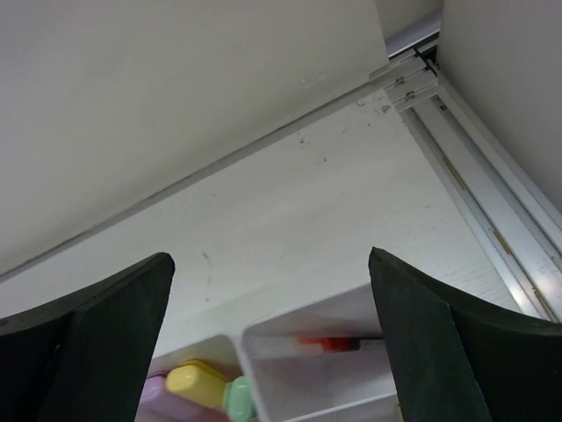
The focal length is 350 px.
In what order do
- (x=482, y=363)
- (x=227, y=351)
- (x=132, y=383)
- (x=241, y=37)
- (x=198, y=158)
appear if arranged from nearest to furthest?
(x=482, y=363)
(x=132, y=383)
(x=227, y=351)
(x=241, y=37)
(x=198, y=158)

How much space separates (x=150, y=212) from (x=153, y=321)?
0.382 meters

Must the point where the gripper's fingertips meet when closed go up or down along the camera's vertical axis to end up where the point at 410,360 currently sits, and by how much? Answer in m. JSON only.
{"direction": "down", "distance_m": 0.025}

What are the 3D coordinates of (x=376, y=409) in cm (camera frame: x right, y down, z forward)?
(4.8, 10.1, 17.7)

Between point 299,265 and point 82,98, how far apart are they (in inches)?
11.52

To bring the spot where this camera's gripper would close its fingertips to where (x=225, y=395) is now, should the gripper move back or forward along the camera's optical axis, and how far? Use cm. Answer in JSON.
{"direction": "forward", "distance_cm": 4.4}

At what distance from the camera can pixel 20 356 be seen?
0.064 meters

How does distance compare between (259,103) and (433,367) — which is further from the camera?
(259,103)

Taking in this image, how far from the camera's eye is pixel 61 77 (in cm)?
34.8

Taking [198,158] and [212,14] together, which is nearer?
[212,14]

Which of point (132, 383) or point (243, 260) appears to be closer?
point (132, 383)

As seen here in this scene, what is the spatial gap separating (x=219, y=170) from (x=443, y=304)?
419 millimetres

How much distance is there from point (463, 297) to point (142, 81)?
14.97 inches

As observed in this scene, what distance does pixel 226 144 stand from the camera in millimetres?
470

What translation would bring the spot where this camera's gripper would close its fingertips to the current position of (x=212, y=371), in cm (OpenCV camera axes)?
(-3.9, 8.1, 7.1)

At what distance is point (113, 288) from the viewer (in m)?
0.100

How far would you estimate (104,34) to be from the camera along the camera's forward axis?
0.325m

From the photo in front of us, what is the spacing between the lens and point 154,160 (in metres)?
0.466

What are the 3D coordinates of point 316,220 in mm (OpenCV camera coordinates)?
(35, 7, 360)

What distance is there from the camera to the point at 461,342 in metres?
0.074

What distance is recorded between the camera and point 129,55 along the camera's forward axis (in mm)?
346

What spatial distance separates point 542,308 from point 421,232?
0.338ft

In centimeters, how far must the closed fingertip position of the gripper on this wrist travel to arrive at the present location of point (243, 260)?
23.2

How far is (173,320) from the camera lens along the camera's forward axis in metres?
0.378

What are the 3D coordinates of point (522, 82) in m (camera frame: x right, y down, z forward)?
(0.205, -0.112, 0.293)

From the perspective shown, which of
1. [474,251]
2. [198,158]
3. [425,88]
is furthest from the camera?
[198,158]

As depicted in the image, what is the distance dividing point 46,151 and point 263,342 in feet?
1.256
